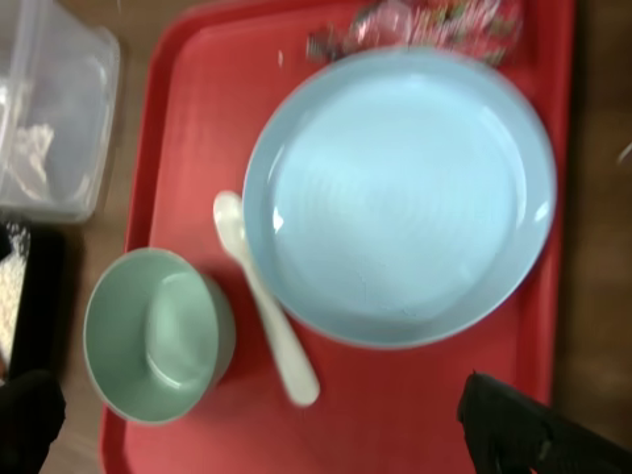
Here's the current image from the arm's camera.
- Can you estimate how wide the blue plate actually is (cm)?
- 18.4 cm
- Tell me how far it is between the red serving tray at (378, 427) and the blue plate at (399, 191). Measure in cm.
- 14.9 cm
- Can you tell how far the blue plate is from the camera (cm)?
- 27.4 cm
